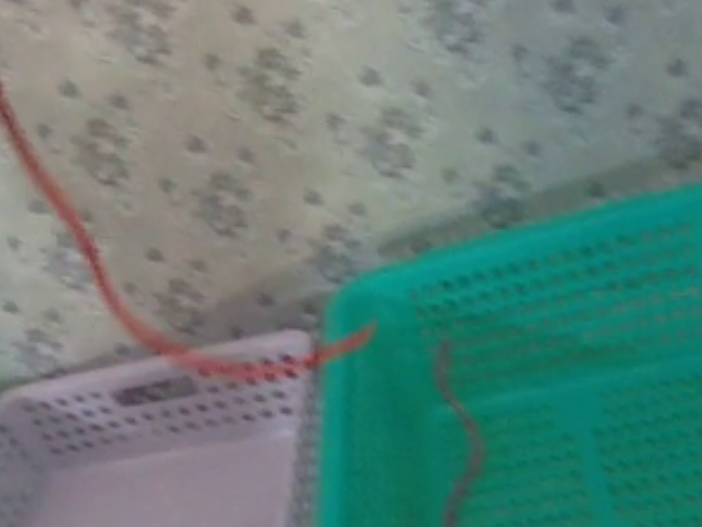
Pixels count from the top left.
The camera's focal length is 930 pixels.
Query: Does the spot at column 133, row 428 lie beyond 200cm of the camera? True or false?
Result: False
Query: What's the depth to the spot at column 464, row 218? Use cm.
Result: 65.4cm
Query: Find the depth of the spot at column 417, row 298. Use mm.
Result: 606mm
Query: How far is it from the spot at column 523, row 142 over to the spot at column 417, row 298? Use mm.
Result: 121mm
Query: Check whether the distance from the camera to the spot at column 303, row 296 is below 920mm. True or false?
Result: True
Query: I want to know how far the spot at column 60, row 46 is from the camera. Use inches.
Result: 21.9in
